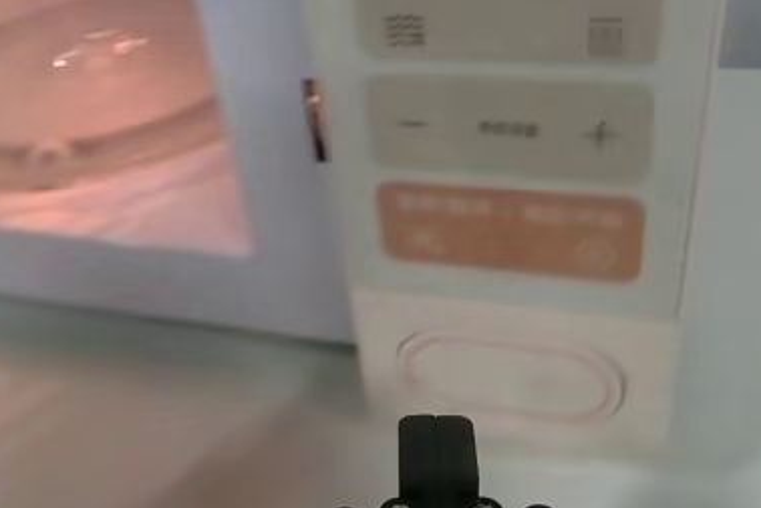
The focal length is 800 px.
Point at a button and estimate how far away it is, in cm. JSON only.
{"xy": [528, 128], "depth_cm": 16.3}
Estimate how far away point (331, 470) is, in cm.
23.4
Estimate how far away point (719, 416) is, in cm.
23.9
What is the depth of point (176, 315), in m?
0.27
